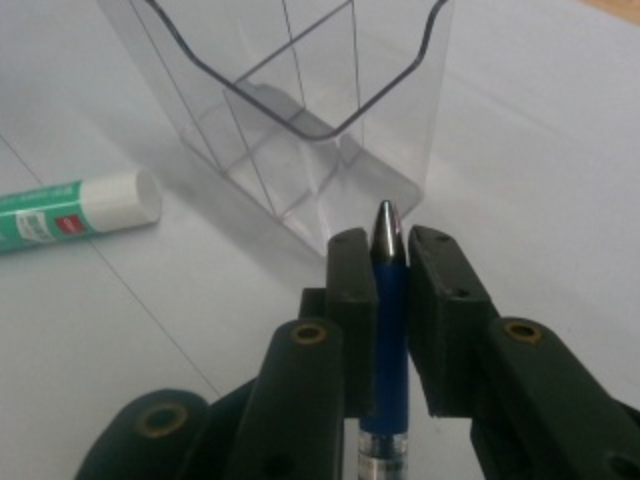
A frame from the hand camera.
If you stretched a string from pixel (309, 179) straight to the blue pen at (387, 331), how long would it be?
0.059 meters
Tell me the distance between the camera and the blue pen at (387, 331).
0.092 meters
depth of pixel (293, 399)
0.056 meters
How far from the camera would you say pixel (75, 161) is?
0.243 meters
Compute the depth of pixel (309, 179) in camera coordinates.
0.134 meters
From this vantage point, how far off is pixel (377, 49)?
0.161 meters
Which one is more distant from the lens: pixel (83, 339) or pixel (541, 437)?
Pixel (83, 339)
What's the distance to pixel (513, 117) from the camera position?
0.220 meters
